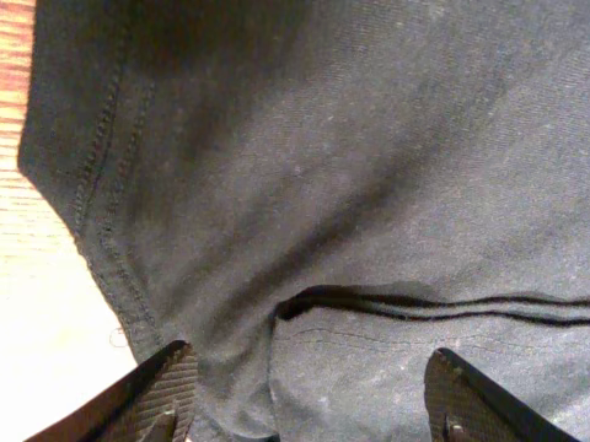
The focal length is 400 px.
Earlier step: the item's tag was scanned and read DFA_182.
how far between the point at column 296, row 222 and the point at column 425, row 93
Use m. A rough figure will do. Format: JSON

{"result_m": 0.05}

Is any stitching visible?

Yes, lines of stitching are visible.

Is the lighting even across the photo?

No, the lower left is very bright and washed out compared with the rest.

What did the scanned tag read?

The scanned tag read DFA_182.

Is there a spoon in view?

No, there is no spoon in view.

